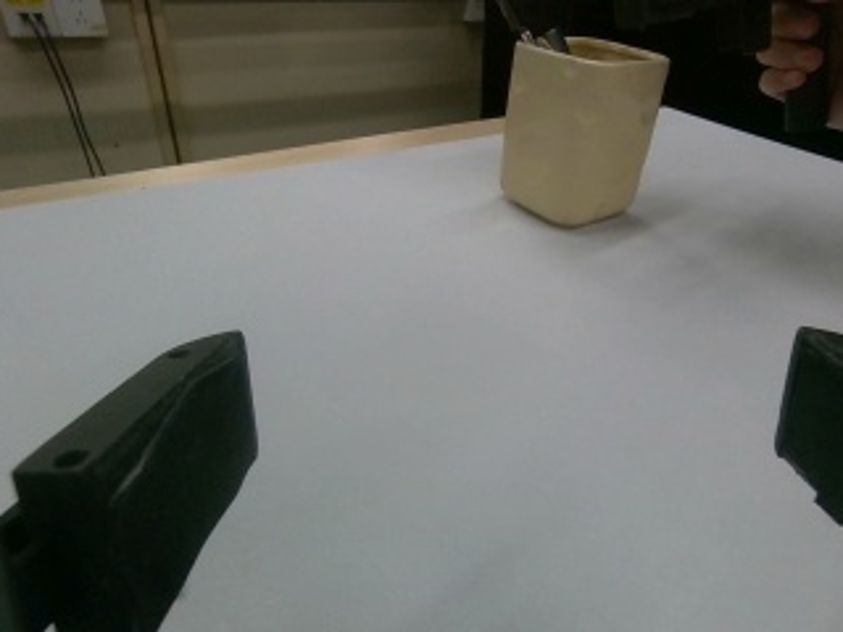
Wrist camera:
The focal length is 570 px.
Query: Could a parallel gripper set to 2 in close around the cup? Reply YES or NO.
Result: NO
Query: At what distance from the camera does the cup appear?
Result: Maybe 13.8 in.
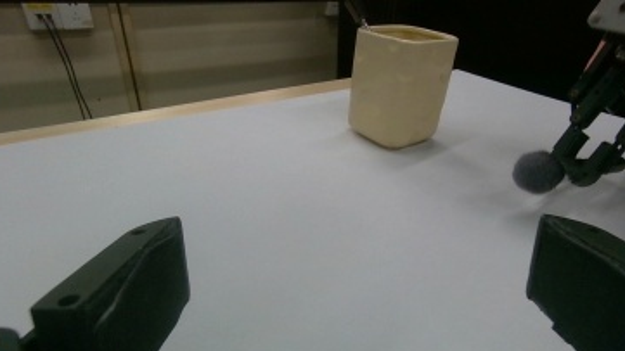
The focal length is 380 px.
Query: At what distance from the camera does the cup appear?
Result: Maybe 13.9 in.
